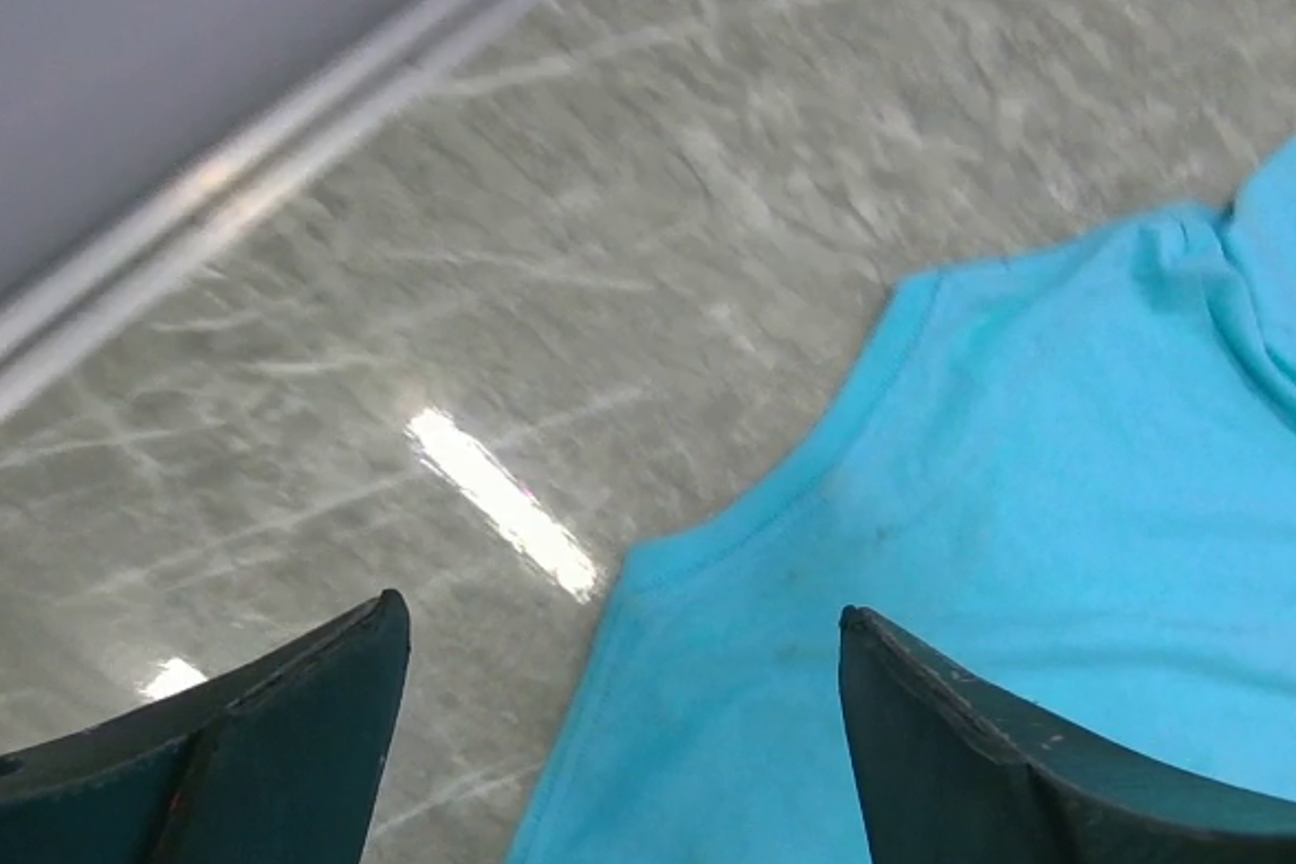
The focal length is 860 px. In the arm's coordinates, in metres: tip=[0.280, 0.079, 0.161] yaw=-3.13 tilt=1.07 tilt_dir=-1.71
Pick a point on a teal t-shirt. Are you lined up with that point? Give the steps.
Teal t-shirt: pixel (1081, 464)
Spot straight below the gripper: (530, 642)
Offset right in the picture ≈ 0.216 m
Offset up in the picture ≈ 0.074 m
Picture right, in the arm's axes = (cos(yaw), sin(yaw)) = (cos(-3.13), sin(-3.13)) = (-1.000, -0.012)
Picture up, in the arm's axes = (-sin(yaw), cos(yaw)) = (0.012, -1.000)
Move = offset right × picture right + offset up × picture up = 0.216 × (-1.000, -0.012) + 0.074 × (0.012, -1.000) = (-0.215, -0.077) m
Target = tip + move = (0.280, 0.079) + (-0.215, -0.077) = (0.065, 0.002) m
Distance to move = √((-0.215)² + (-0.077)²) = 0.228 m
Lined up (within 0.02 m)? 0.228 ≥ 0.02, so no
